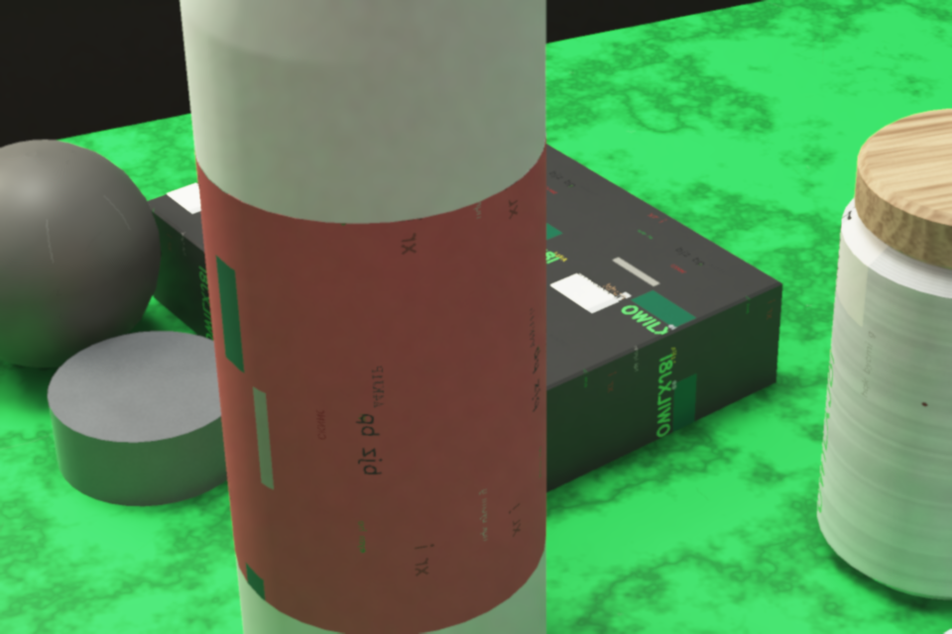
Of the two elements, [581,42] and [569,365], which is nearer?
[569,365]

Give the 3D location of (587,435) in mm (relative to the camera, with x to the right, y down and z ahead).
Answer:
(31, 33, 606)

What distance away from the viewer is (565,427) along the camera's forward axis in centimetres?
59.9

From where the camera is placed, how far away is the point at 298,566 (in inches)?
19.39

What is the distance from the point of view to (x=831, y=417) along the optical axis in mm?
561

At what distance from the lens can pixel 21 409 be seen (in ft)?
2.120

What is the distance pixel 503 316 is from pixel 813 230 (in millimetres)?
284

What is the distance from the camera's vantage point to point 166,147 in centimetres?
78.4

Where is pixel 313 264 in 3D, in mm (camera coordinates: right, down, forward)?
(-33, -11, 445)

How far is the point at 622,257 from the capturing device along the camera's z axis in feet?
2.111

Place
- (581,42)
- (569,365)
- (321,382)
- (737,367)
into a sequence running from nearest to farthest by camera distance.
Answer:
(321,382) → (569,365) → (737,367) → (581,42)

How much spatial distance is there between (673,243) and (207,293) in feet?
0.467

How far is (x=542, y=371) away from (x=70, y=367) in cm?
18.7

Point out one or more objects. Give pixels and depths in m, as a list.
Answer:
- ball [69, 252]: 0.623 m

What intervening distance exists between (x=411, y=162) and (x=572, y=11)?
0.612m

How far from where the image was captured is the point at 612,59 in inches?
32.97

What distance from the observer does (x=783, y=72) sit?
82.5cm

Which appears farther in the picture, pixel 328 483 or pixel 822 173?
pixel 822 173
